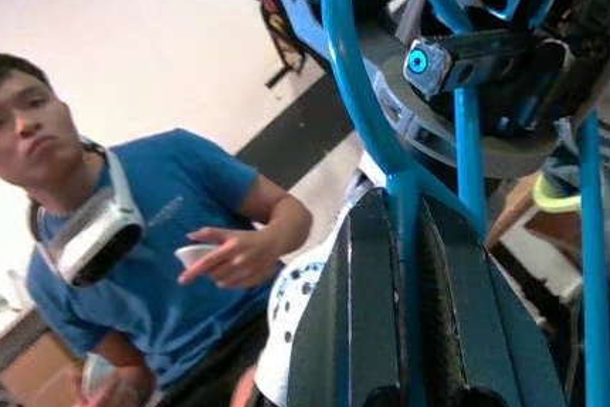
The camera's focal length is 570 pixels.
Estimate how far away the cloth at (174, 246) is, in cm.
103.5
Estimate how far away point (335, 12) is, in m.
0.097
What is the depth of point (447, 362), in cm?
6.7
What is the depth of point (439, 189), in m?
0.100
